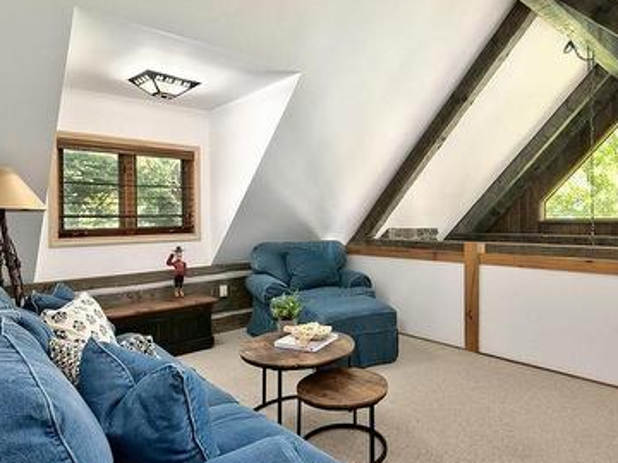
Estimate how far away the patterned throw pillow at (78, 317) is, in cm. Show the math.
Edges: (42, 317), (107, 317)
Actual size ≈ 26.1 cm
Size in pixels = 107 - 42 = 65 px
Focal length ≈ 450 px
Depth = focal length × actual size / size in pixels = 450 × 26.1 / 65 = 180.7 cm
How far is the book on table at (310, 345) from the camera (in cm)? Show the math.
Edges: (274, 341), (338, 338)
Actual size ≈ 35.3 cm
Size in pixels = √((338 - 274)² + (341 - 338)²) = 64 px
Depth = focal length × actual size / size in pixels = 450 × 35.3 / 64 = 248.2 cm
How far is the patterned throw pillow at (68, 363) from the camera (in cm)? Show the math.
Edges: (73, 339), (73, 384)
Actual size ≈ 14.5 cm
Size in pixels = 384 - 339 = 45 px
Depth = focal length × actual size / size in pixels = 450 × 14.5 / 45 = 145.0 cm
